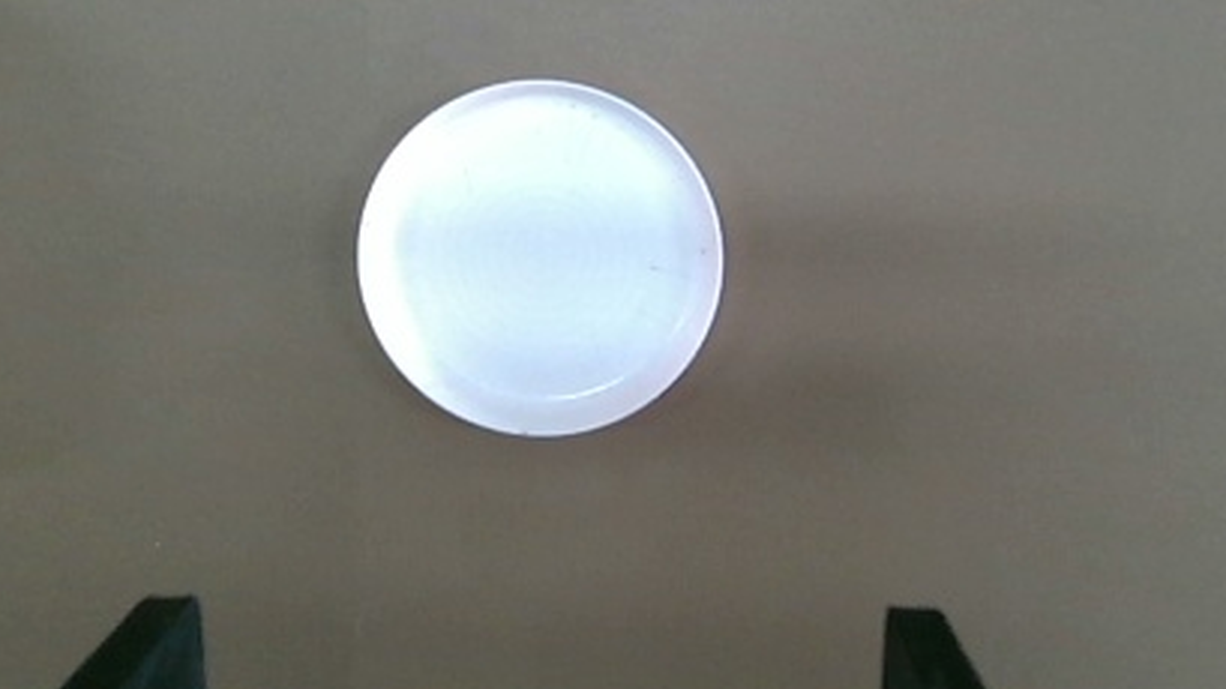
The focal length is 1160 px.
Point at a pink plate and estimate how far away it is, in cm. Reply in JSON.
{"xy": [541, 256], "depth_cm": 60.6}
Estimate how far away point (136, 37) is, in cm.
58.7
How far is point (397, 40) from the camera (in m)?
0.59
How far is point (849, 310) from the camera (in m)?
0.61
